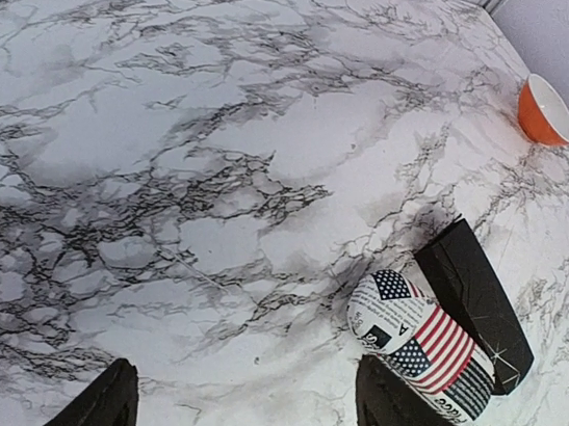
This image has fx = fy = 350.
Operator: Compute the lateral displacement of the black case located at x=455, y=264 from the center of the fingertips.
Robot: Just about 0.169 meters to the right.
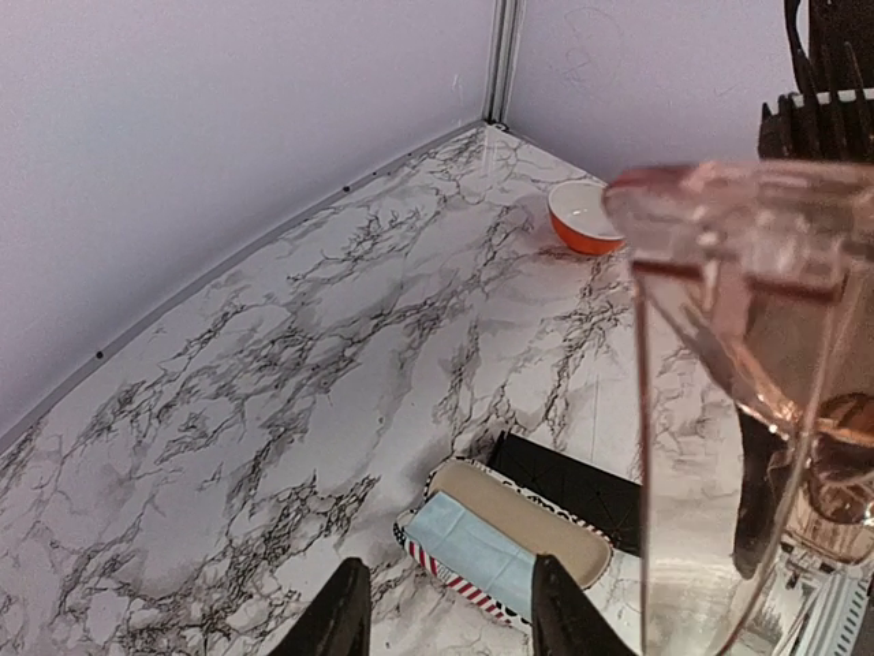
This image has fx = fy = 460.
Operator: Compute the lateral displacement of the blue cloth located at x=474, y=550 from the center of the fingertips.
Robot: Just about 0.021 meters to the right.
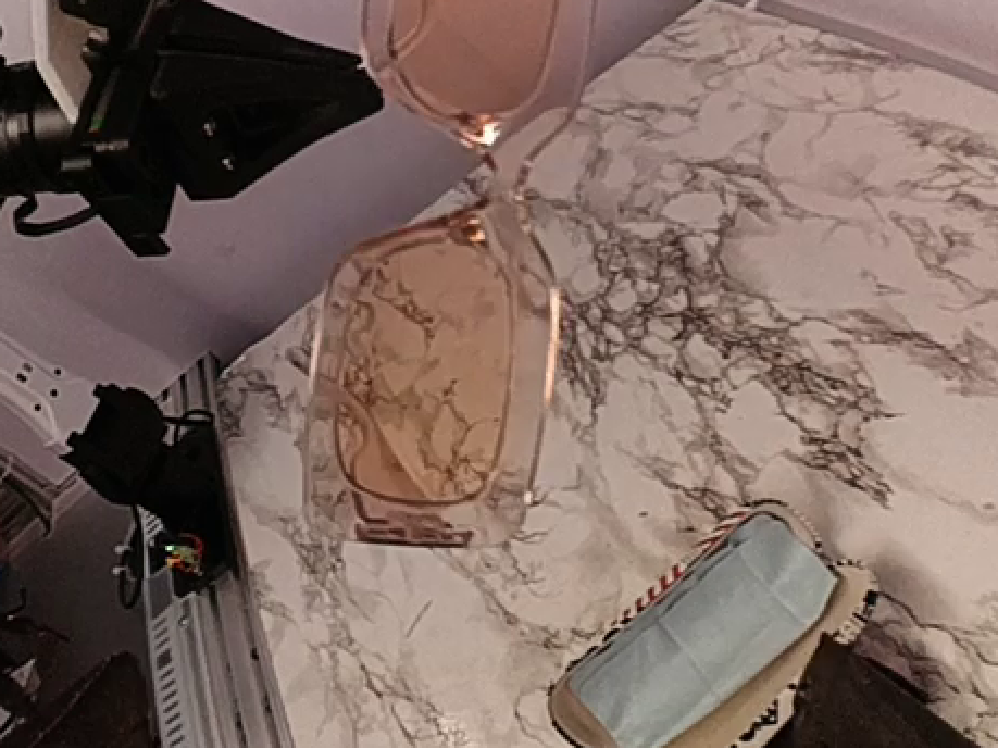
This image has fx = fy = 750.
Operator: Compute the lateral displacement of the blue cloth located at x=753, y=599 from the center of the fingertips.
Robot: Just about 0.143 meters to the right.
